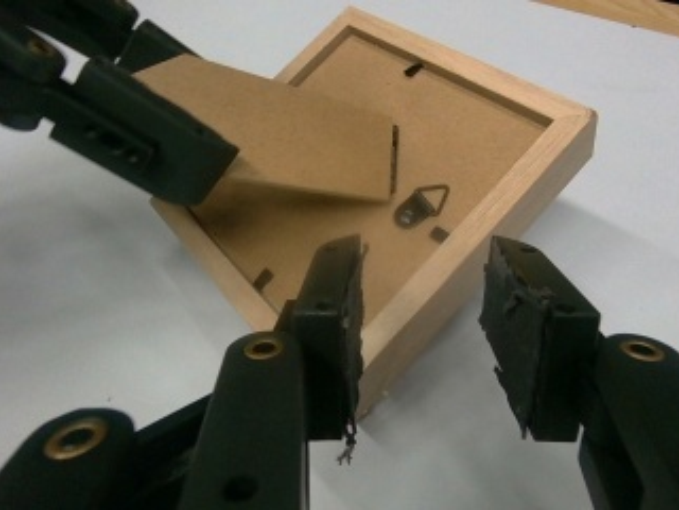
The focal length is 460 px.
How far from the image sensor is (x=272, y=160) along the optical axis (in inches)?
5.64

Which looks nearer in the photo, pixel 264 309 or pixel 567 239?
pixel 264 309

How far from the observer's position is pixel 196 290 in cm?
19.5

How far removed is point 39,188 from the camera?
10.07 inches

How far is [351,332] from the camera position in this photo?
0.08m

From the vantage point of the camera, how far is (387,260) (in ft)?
0.48

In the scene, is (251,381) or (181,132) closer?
(251,381)

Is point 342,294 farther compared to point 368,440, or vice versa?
point 368,440

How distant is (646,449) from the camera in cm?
4.9

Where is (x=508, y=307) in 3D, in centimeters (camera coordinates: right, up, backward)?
(3.1, -1.0, -8.3)

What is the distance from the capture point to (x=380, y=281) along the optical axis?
0.14 metres

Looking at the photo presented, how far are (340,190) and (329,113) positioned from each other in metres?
0.03

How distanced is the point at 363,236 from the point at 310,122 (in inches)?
1.62

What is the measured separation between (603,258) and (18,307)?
24.2 centimetres

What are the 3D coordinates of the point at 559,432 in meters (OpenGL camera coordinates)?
(0.036, -0.029, -0.073)

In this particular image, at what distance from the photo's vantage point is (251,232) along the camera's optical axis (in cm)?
16.9

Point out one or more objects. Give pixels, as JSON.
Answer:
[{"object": "metal hanger", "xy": [419, 202]}]

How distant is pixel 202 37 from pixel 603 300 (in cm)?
33.0
